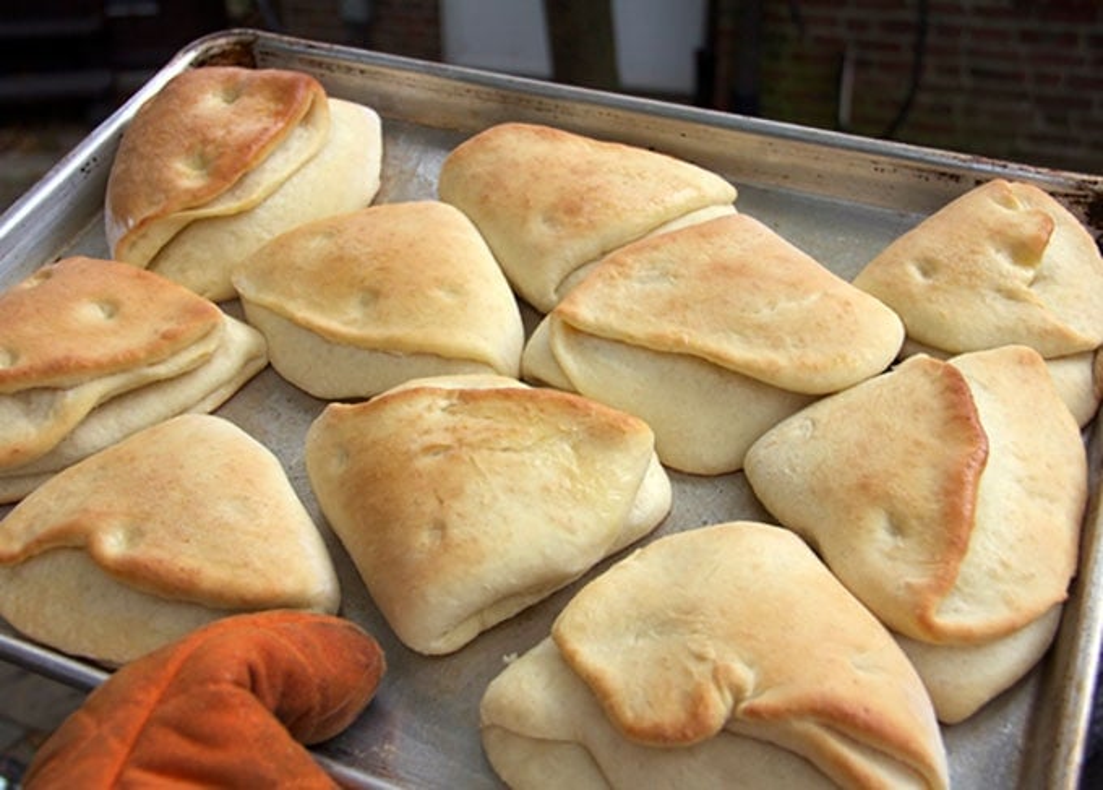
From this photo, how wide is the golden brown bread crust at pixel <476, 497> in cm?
10.6 centimetres

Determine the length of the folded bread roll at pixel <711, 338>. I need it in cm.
12.4 centimetres

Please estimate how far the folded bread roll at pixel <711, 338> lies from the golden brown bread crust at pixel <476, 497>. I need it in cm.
9.9 centimetres

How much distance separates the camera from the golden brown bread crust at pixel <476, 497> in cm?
57.0 centimetres

